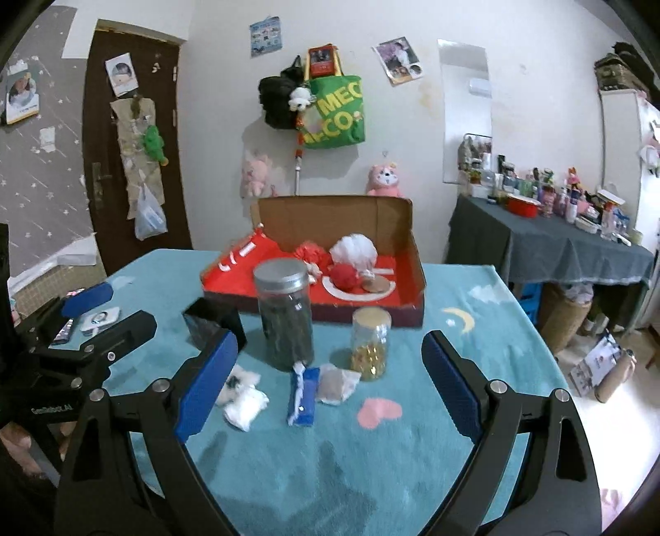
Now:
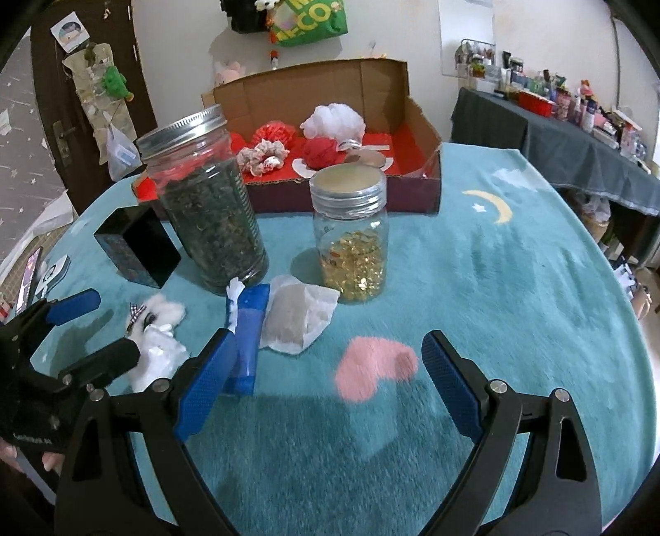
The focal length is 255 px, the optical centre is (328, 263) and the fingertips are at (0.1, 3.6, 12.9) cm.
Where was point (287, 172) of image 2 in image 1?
[321, 289]
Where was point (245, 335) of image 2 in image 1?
[307, 394]
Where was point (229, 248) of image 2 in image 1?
[297, 345]
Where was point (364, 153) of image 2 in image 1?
[375, 281]
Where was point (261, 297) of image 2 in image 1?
[315, 375]
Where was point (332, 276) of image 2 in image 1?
[357, 365]
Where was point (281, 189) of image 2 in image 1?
[323, 308]
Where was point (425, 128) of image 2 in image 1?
[418, 270]
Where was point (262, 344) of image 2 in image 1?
[317, 400]
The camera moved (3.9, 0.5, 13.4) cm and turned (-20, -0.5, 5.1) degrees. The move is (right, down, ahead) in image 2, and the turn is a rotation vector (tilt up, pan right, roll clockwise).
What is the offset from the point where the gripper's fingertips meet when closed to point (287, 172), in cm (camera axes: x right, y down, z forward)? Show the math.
Same point in image 1: (321, 289)
Lens distortion: small
Corrected for the turn = (321, 289) rotated by (20, 0.5, -5.1) degrees = (321, 199)
Shift in x = 321 - 287 = 34 px
Pixels from centre = 321 - 328 = -7 px
Depth = (focal length * move right - pixels from centre * move ahead) / shift = (255 * 3.9 - (-7) * 13.4) / 34 = (994.5 - (-93.8)) / 34 = 1088.3 / 34 = 32.0 cm
Right of the camera ~ -5.4 cm
Down from the camera ~ -12.1 cm
Offset = (right, down, depth) - fingertips = (-5.4, -12.1, 32.0) - (0.1, 3.6, 12.9) = (-5.5, -15.7, 19.1) cm
Would the fingertips close on that exact spot? no
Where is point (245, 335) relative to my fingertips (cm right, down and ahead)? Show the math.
Same point in image 1: (307, 394)
Lens distortion: too large to triangulate
Depth by eye ~ 13.9 cm
Right of the camera ~ -4.8 cm
Down from the camera ~ 4.2 cm
Offset = (right, down, depth) - fingertips = (-4.8, 4.2, 13.9) - (0.1, 3.6, 12.9) = (-4.9, 0.6, 1.0) cm
Would the fingertips close on that exact spot? maybe
